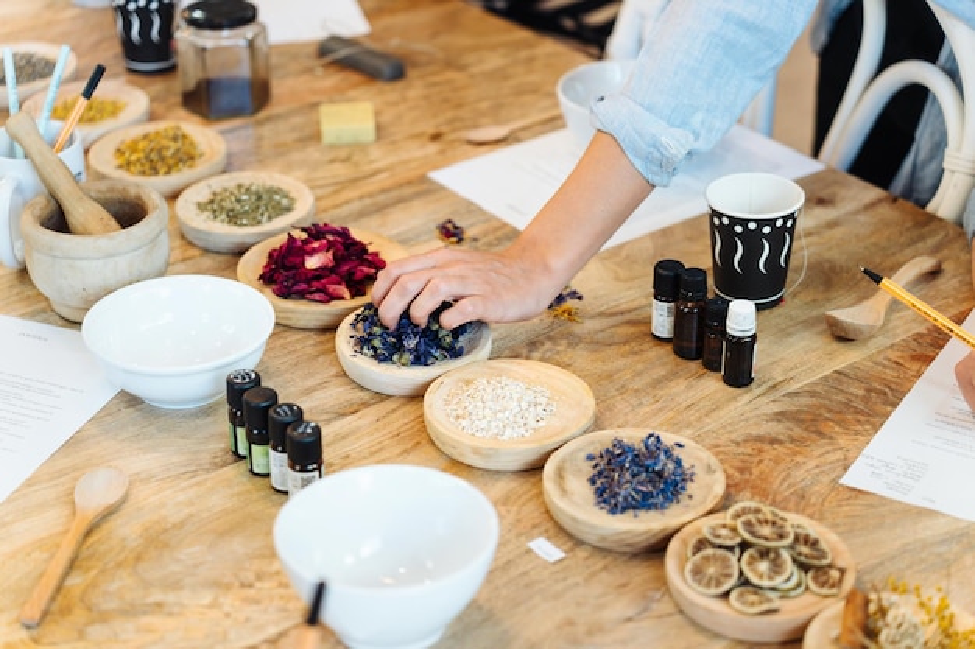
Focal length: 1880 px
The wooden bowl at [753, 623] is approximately 0.1 m in width.
